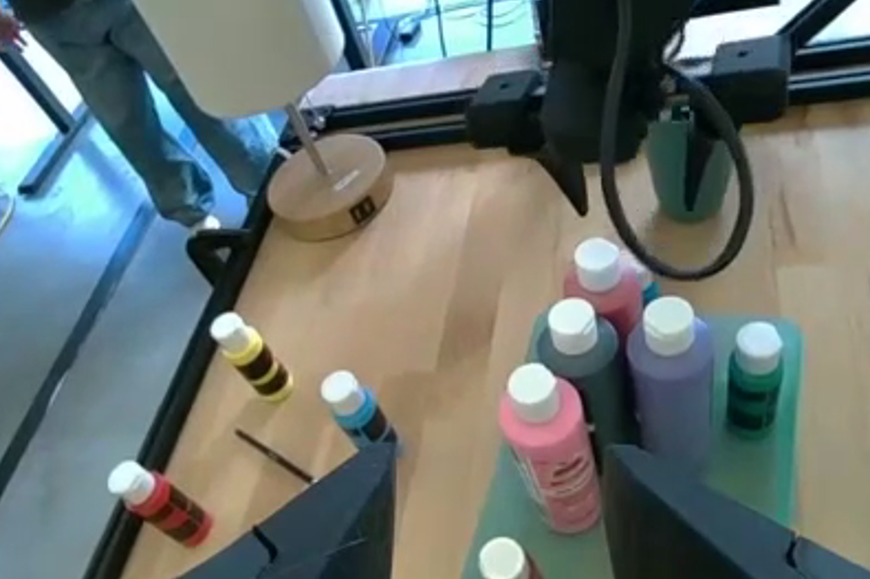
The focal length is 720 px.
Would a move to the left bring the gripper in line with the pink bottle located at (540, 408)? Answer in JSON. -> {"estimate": false}
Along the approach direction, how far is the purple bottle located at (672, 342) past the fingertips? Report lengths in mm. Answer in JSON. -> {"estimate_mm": 276}
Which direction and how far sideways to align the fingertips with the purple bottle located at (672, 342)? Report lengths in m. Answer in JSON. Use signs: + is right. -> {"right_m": 0.122}
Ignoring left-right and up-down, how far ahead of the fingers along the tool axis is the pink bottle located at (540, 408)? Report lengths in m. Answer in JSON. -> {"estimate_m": 0.264}
